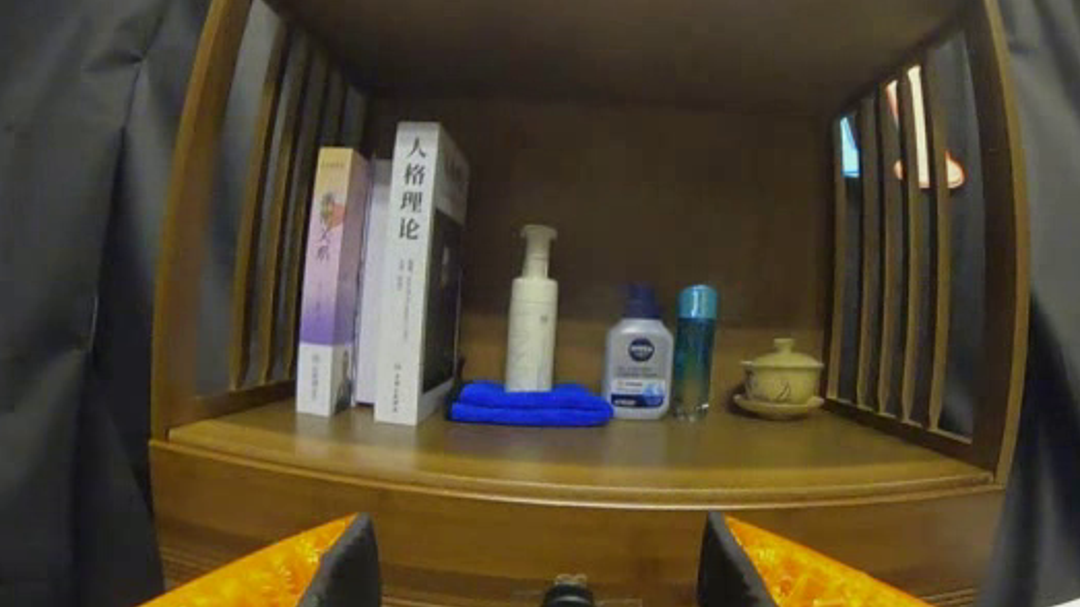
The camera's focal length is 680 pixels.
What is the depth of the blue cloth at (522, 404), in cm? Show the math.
Physical size ≈ 13.4 cm
Edges: (453, 401), (614, 408)
Apparent size = sqrt((614 - 453)^2 + (408 - 401)^2) = 161 px
Distance from the camera = focal length * physical size / apparent size = 680 * 13.4 / 161 = 56.6 cm
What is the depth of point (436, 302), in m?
0.56
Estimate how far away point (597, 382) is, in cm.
70.9
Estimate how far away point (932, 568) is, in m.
0.34
